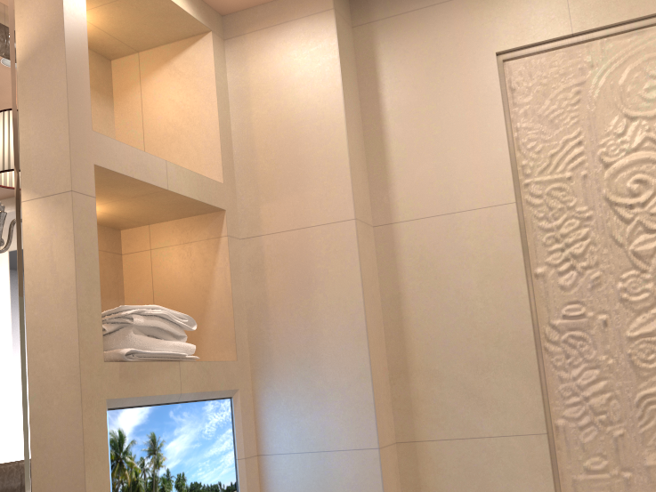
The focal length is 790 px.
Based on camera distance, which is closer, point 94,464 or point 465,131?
point 94,464

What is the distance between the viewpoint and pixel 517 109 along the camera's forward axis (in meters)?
2.30

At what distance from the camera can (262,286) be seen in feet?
7.64

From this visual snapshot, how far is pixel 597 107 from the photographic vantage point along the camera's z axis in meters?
2.21

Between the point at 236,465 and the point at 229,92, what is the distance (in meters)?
1.12

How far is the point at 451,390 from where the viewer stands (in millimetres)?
2231

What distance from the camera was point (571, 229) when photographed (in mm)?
2194

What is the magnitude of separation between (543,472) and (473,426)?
218mm

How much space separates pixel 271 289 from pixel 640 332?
1.02 meters

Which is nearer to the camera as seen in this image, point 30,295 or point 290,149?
point 30,295

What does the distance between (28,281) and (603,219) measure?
1.48 meters

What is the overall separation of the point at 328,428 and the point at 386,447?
0.17 m

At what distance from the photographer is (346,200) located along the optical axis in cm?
226

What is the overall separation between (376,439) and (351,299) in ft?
1.29

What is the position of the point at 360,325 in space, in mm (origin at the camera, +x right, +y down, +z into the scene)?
(89, 221, 2200)

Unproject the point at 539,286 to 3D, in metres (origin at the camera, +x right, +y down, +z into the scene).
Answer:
(0.59, 0.11, 2.21)

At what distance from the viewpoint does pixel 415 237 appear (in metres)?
2.33

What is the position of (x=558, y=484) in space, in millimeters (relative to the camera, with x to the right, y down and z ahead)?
(615, 637, 2109)

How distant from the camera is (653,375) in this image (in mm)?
2072

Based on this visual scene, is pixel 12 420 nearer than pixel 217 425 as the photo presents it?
Yes

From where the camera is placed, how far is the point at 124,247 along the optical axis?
2.44 m

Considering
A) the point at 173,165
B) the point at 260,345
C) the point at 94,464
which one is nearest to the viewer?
the point at 94,464

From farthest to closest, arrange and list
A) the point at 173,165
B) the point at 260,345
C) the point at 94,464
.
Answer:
the point at 260,345
the point at 173,165
the point at 94,464
